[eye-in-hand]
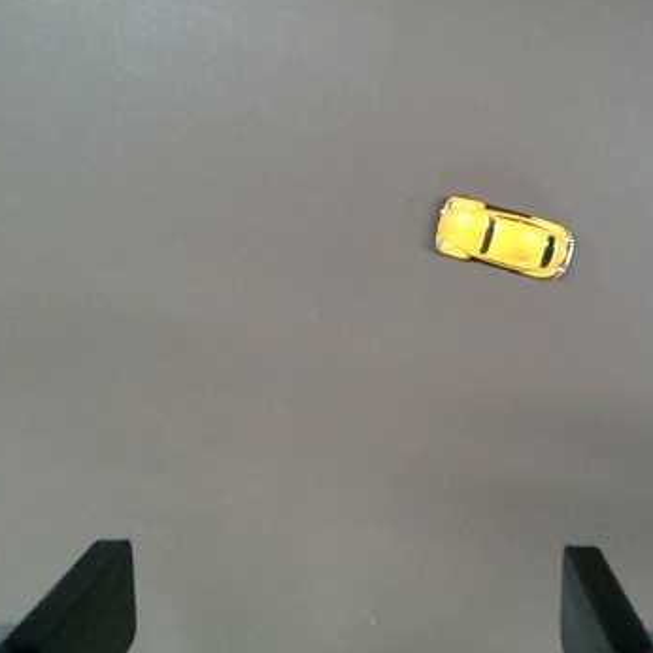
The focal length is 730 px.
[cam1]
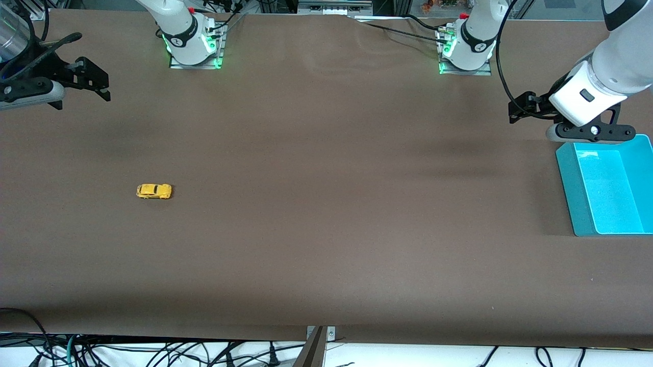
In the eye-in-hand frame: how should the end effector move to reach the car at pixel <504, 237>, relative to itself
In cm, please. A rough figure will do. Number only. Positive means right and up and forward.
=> +9, +6, +42
